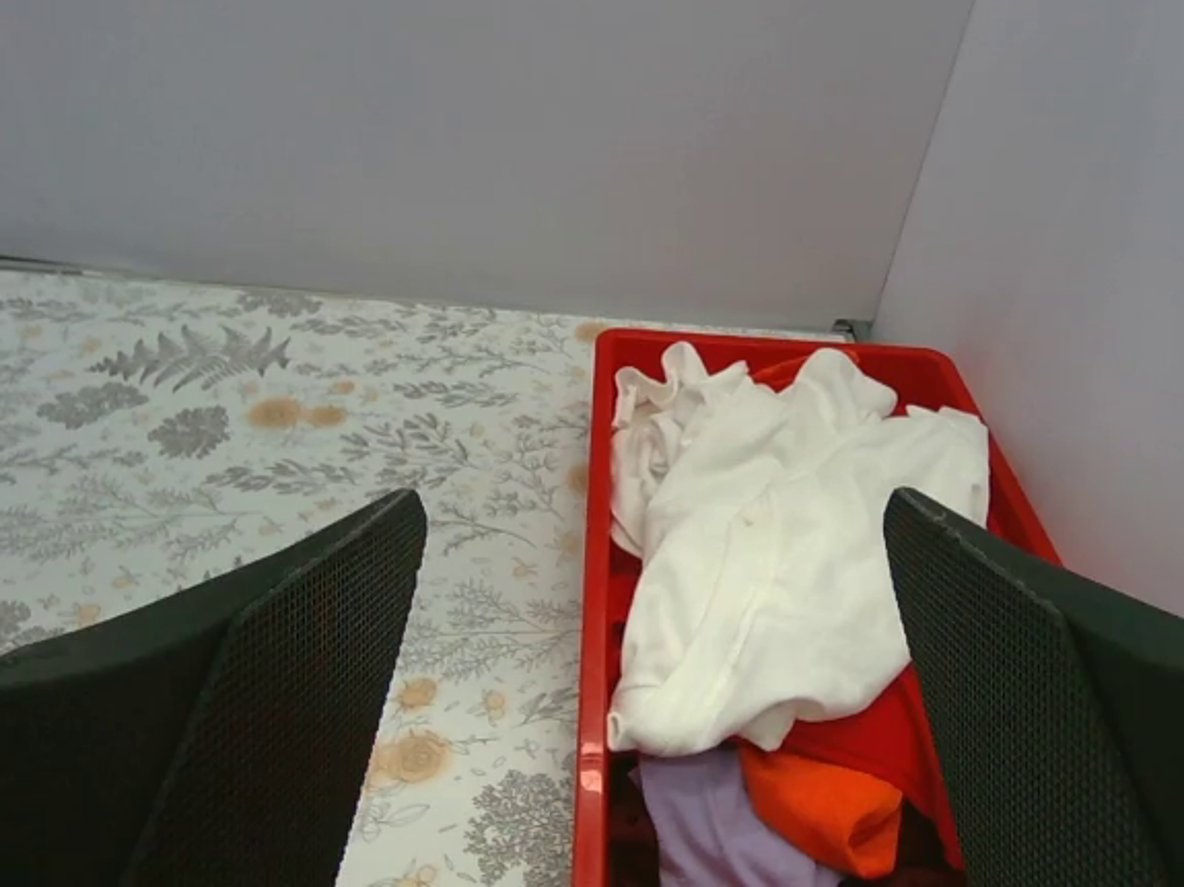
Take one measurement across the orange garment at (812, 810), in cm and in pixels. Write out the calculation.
True size ≈ 6.8 cm
Opposite edges: (751, 794), (898, 834)
Size in the image = √((898 - 751)² + (834 - 794)²) = 152 px
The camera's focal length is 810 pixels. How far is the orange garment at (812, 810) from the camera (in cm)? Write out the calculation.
Depth = focal length · true size / size in the image = 810 · 6.8 / 152 = 36.2 cm
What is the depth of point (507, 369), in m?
0.724
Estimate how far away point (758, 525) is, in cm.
45.8
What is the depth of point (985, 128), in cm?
64.4
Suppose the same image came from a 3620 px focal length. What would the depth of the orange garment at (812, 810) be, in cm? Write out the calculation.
Depth = focal length · true size / size in the image = 3620 · 6.8 / 152 = 161.9 cm
